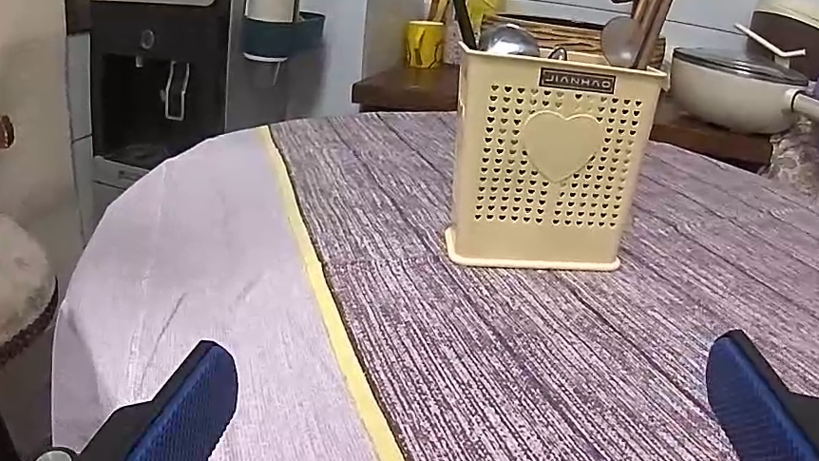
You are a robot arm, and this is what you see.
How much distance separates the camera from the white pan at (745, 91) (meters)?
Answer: 0.949 m
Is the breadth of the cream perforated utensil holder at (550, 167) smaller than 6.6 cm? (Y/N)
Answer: N
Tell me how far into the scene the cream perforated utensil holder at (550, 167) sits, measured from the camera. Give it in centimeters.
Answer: 40.4 cm
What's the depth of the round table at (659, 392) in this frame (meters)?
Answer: 0.296 m
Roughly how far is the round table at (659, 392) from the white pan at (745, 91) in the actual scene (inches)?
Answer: 31.6 in
